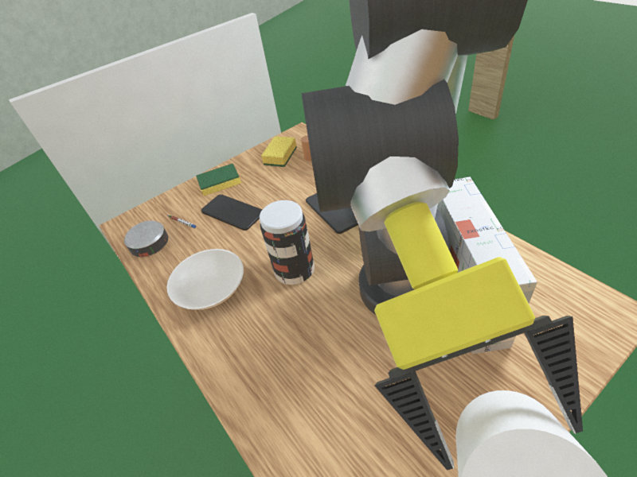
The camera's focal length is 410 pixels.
Does the gap between the lens and the can @ column 146, row 238 exceed 0.6 metres? Return a boolean.
true

Along the viewing direction, how far away is the sponge @ column 279, row 151? Use m. Answer in a sentence.
It's roughly 1.04 metres from the lens.

Find the distance between the can @ column 146, row 238 and pixel column 115, row 401. Use m. Answer in a sentence.
I'd say 1.10 metres.

Report the point-to-point distance between pixel column 237, row 181 and the sponge @ column 279, row 151. Use m. Tell me briefly.
Looks like 0.13 metres.

More than 0.1 metres between the camera and pixel column 470, row 470? Return a boolean.
true

i need the depth for the phone @ column 232, row 211
Use m. Tell me briefly.
0.92 metres.

What's the depth to pixel column 611, row 172? Use m. Answer in a sentence.
I'd say 2.21 metres.

Give an estimate of the distance between pixel column 460, row 446 and the phone @ column 232, row 211. Use m. Tell me briefly.
Approximately 0.72 metres.

